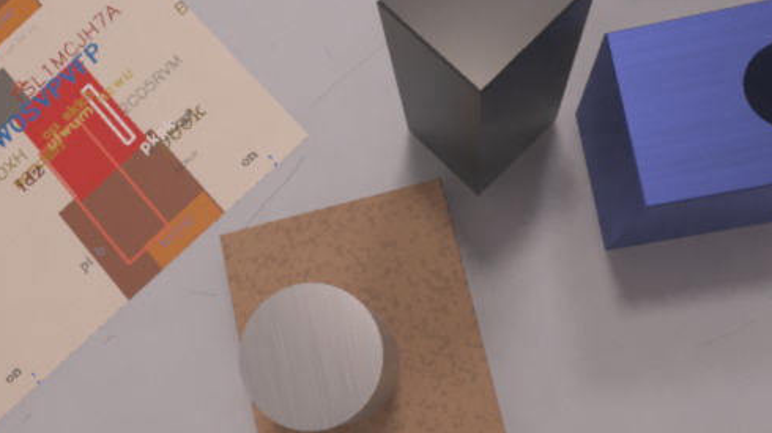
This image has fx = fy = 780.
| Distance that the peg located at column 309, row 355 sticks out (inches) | 2 |
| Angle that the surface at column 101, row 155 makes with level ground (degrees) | 0 |
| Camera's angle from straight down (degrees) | 14 |
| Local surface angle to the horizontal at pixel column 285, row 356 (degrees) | 0 |
